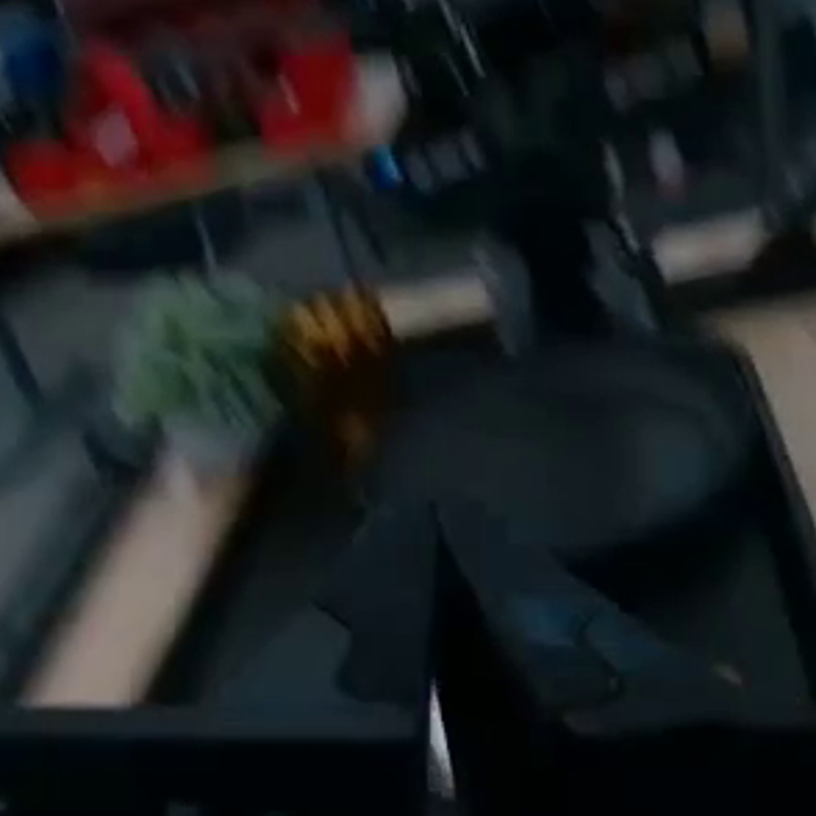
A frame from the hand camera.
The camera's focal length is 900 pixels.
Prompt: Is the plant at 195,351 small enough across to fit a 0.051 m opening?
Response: no

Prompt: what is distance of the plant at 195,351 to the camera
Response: 0.649 m

